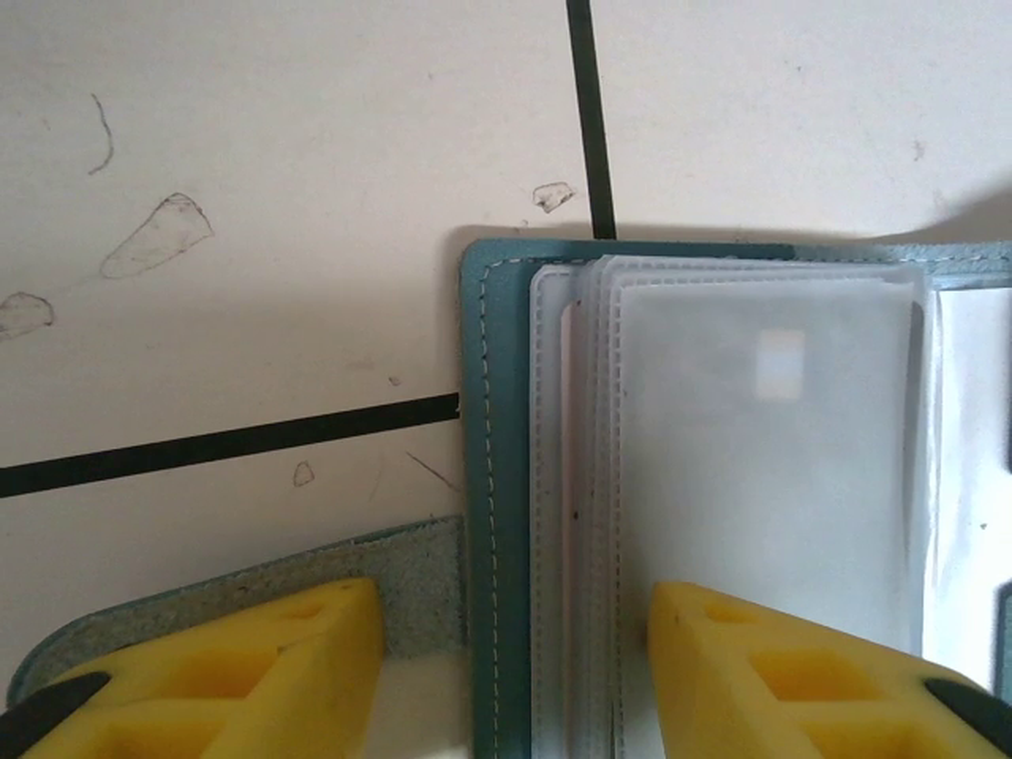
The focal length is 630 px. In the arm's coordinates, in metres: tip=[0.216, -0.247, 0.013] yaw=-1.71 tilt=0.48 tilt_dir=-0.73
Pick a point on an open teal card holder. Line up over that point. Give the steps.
Open teal card holder: pixel (494, 475)
Where the gripper would land: (508, 605)
Error right in the picture ~ -0.002 m
Error up in the picture ~ 0.020 m
Picture right, in the arm's axes = (cos(yaw), sin(yaw)) = (cos(-1.71), sin(-1.71)) = (-0.139, -0.990)
Picture up, in the arm's axes = (-sin(yaw), cos(yaw)) = (0.990, -0.139)
Move = error right * picture right + error up * picture up = -0.002 * (-0.139, -0.990) + 0.020 * (0.990, -0.139) = (0.020, -0.001) m
New position = tip + move = (0.216, -0.247) + (0.020, -0.001) = (0.236, -0.248) m
Length of the move = sqrt(0.020**2 + (-0.001)**2) = 0.02002 m
Lined up before moving (within 0.02 m)? 0.02002 >= 0.02, so no
